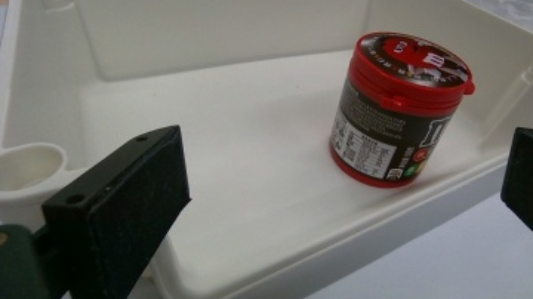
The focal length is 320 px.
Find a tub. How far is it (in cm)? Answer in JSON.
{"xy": [400, 110], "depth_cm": 16.2}
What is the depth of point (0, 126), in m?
0.088
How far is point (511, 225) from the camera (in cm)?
19.5
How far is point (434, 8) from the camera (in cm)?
28.3
